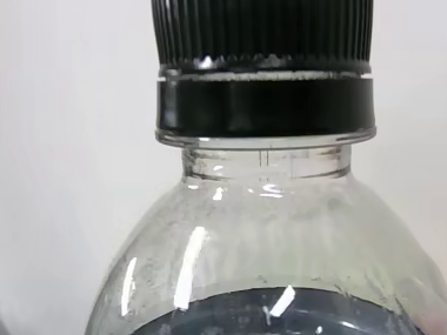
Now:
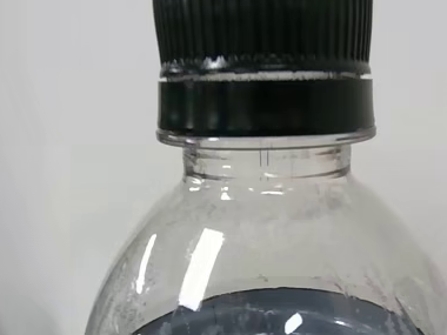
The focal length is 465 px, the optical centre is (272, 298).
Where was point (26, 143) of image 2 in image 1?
[80, 163]
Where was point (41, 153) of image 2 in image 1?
[96, 167]
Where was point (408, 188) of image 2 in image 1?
[436, 85]
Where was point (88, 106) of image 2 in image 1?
[143, 110]
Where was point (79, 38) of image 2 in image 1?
[131, 55]
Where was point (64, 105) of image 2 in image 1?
[118, 116]
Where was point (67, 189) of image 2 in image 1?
[124, 192]
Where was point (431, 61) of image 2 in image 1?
out of view
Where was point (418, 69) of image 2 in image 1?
out of view
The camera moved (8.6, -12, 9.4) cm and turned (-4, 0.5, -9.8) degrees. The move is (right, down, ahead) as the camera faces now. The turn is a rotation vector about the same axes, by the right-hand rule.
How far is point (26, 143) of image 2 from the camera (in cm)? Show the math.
Match in image 1: (80, 163)
Lens distortion: small
Without the rotation = (80, 163) rotated by (4, -0.5, 9.8) degrees = (100, 94)
Shift in x = 100 - 26 = 74 px
Pixels from centre = 100 - 272 = -172 px
Depth = (focal length * move right - pixels from centre * move ahead) / shift = (465 * 8.6 - (-172) * 9.4) / 74 = (3999 - (-1616.8)) / 74 = 5615.8 / 74 = 75.9 cm
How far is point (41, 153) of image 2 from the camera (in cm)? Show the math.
Match in image 1: (96, 167)
Lens distortion: small
Without the rotation = (96, 167) rotated by (4, -0.5, 9.8) degrees = (115, 101)
Shift in x = 115 - 41 = 74 px
Pixels from centre = 115 - 272 = -157 px
Depth = (focal length * move right - pixels from centre * move ahead) / shift = (465 * 8.6 - (-157) * 9.4) / 74 = (3999 - (-1475.8)) / 74 = 5474.8 / 74 = 74.0 cm
